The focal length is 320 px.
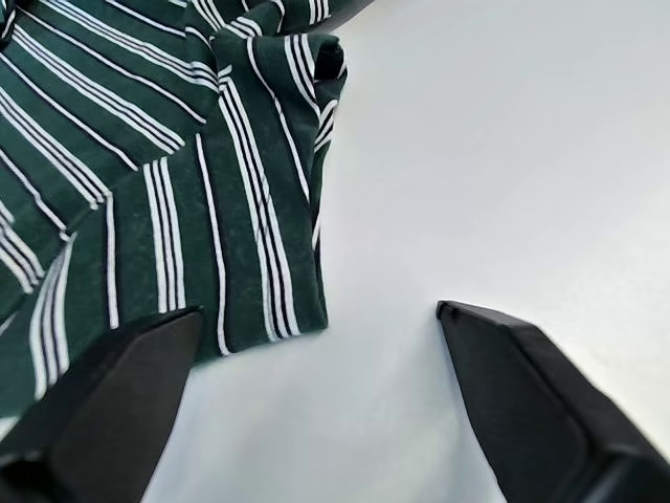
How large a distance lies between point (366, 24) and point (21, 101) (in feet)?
0.708

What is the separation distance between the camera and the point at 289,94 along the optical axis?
138mm

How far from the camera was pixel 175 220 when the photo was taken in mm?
130

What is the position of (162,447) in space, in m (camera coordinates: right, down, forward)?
(-0.040, 0.041, 0.075)

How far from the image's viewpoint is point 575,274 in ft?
0.325

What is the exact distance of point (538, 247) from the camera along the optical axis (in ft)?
0.336

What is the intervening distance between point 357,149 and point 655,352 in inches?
4.60

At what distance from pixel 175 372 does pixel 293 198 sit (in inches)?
2.93

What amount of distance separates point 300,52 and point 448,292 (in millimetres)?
114

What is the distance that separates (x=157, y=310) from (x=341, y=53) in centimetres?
13.4

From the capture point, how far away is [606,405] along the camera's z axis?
53mm

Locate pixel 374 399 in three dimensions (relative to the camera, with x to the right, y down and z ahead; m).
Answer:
(0.013, 0.038, 0.097)

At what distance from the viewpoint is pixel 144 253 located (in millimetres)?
127

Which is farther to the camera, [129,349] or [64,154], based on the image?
[64,154]

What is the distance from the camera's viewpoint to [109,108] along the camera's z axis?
17.0 cm

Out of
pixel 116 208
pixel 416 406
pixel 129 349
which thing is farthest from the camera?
pixel 116 208

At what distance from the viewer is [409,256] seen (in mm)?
110

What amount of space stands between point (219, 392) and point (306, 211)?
7.2 centimetres

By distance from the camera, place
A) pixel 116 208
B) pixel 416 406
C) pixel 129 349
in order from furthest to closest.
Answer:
pixel 116 208
pixel 416 406
pixel 129 349

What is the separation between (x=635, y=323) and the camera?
0.092 metres

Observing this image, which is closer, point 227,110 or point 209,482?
point 209,482

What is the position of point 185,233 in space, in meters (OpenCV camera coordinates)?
(-0.059, -0.017, 0.128)

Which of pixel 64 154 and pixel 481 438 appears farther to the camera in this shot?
pixel 64 154
